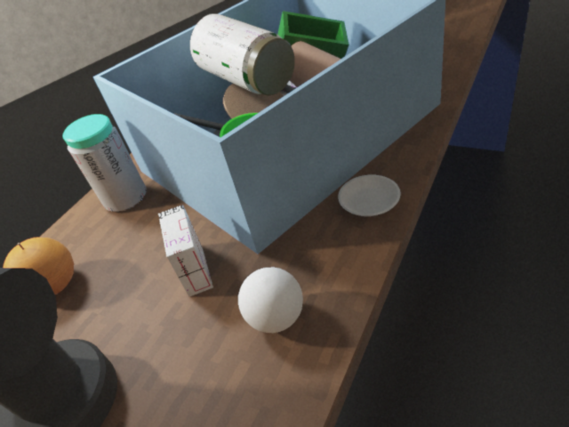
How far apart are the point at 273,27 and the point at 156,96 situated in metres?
0.255

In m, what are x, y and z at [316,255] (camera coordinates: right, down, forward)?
(0.038, 0.051, 0.551)

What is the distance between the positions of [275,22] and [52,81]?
346.7 centimetres

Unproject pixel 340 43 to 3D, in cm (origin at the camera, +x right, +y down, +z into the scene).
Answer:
(8.6, -26.2, 70.3)

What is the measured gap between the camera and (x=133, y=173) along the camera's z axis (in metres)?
0.668

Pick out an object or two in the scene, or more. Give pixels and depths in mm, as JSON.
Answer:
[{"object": "bowl", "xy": [369, 195], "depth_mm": 604}]

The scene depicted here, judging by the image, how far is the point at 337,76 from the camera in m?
0.537

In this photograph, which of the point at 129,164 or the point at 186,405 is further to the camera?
the point at 129,164

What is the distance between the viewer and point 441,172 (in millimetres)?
2027

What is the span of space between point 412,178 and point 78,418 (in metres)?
0.476

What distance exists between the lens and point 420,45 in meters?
0.629

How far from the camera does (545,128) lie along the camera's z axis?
2.110m

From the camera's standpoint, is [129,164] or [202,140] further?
[129,164]

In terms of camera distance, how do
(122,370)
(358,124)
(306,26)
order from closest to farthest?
(122,370), (358,124), (306,26)

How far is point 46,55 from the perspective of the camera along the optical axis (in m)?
3.553

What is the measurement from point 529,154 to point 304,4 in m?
1.581

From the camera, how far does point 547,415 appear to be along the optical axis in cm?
124.1

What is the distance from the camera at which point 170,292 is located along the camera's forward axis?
552mm
